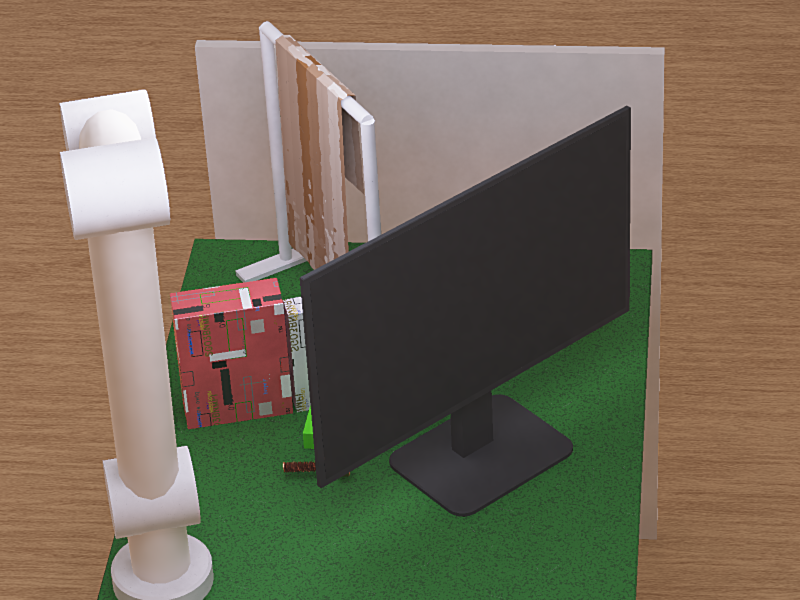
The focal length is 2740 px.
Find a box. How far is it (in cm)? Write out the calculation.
Position in the image: (232, 353)
Edges: (178, 361), (286, 345)
Span in pixels = sqrt((286 - 178)^2 + (361 - 345)^2) = 109 px
True span: about 15.2 cm
Depth = focal length * true span / span in pixels = 2740 * 15.2 / 109 = 382.1 cm
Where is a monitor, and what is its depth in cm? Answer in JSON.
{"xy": [469, 321], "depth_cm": 366.0}
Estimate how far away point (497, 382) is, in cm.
376.3
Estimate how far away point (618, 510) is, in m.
3.722
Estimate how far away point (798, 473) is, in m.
4.939
